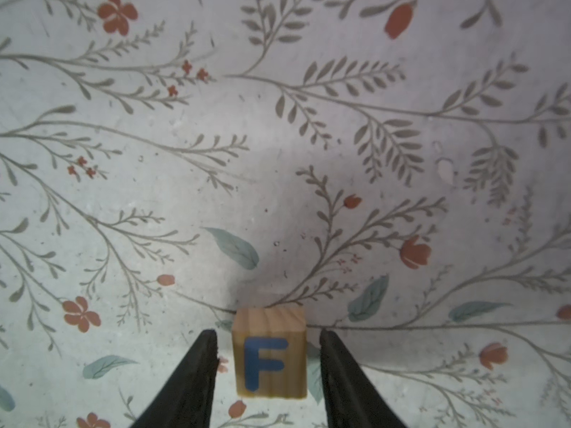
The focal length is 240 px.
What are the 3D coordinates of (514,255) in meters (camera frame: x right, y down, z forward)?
(0.089, 0.015, 0.101)

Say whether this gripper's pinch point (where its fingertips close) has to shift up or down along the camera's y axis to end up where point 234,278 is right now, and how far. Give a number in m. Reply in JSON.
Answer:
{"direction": "up", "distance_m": 0.022}

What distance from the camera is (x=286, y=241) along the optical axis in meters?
0.10

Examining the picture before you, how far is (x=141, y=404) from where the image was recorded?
0.12 m

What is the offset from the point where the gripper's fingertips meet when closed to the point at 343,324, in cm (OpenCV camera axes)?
(3.3, -0.3, 1.3)

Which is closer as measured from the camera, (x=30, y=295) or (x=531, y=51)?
(x=531, y=51)

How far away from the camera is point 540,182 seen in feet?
0.31

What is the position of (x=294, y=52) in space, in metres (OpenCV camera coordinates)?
(0.003, -0.055, 0.086)

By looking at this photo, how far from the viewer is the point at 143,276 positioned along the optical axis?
10.5cm

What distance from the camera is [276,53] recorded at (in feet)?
0.28

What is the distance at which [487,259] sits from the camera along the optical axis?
102 millimetres

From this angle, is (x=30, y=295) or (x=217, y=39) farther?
(x=30, y=295)

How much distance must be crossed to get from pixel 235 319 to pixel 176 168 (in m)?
0.06

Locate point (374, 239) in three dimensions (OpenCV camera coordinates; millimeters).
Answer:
(35, 10, 100)

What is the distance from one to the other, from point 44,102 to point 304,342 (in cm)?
13.8

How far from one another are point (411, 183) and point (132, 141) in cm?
11.2

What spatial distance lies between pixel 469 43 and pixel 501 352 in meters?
0.12

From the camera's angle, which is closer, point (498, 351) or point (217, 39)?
point (217, 39)

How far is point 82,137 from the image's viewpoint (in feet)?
0.30

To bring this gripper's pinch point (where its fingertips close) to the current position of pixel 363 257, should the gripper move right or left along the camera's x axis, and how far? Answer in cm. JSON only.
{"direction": "right", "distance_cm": 4.0}

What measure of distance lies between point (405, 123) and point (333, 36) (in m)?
0.04

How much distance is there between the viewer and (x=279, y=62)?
8.7cm

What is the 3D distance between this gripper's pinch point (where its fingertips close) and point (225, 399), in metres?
0.05

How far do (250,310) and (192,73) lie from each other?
0.306 ft

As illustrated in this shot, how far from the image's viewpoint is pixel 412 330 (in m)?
0.11
